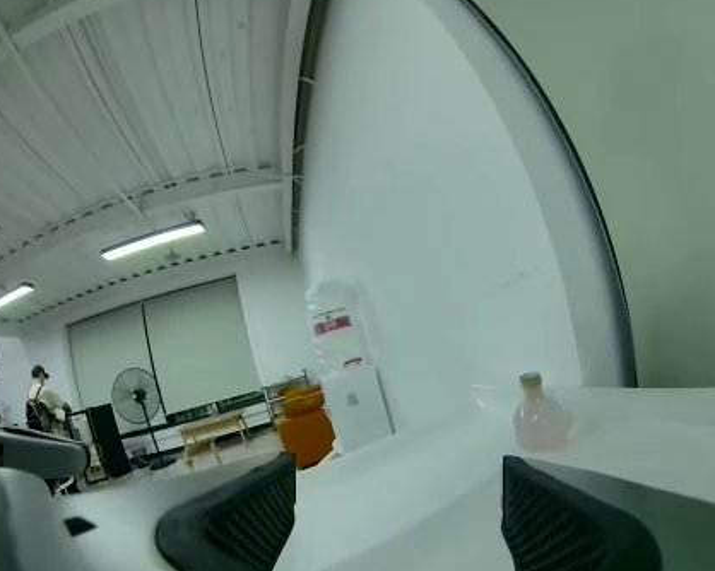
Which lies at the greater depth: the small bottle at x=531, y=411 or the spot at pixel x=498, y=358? The spot at pixel x=498, y=358
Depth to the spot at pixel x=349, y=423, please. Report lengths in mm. 1187 millimetres
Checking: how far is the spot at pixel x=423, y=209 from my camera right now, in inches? 26.8 inches
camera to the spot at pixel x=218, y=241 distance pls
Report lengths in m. 4.025 metres
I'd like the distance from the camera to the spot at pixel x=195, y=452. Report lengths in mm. 3132 millimetres
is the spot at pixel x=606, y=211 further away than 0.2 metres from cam Yes
